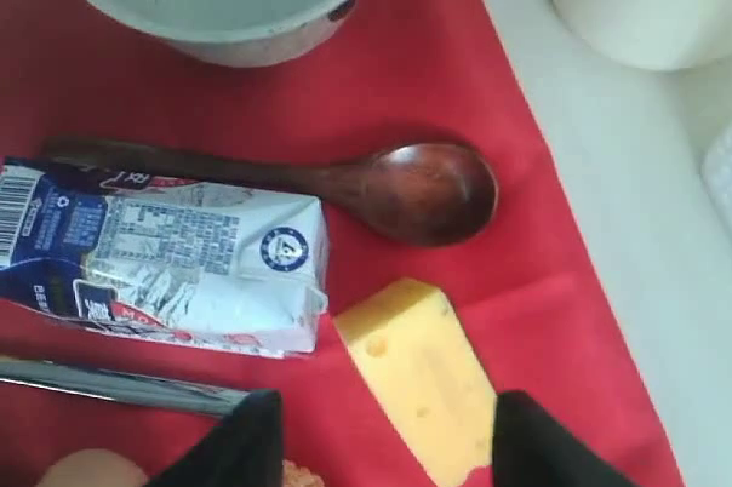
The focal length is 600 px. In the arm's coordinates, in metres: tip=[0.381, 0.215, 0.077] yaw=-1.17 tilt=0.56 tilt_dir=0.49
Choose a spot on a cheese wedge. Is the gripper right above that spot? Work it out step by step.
Cheese wedge: at (418, 376)
Going straight down, the gripper lands at: (397, 418)
Gap right in the image ≈ 0.006 m
Gap up in the image ≈ 0.014 m
Image right, in the arm's axes = (cos(yaw), sin(yaw)) = (cos(-1.17), sin(-1.17)) = (0.390, -0.921)
Image up, in the arm's axes = (-sin(yaw), cos(yaw)) = (0.921, 0.390)
Move = gap right × image right + gap up × image up = 0.006 × (0.390, -0.921) + 0.014 × (0.921, 0.390) = (0.015, 0.000) m
Goal = tip + move = (0.381, 0.215) + (0.015, 0.000) = (0.396, 0.215) m
Distance to move = √(0.015² + 0.000²) = 0.015 m
Lined up (within 0.02 m)? 0.015 < 0.02, so yes
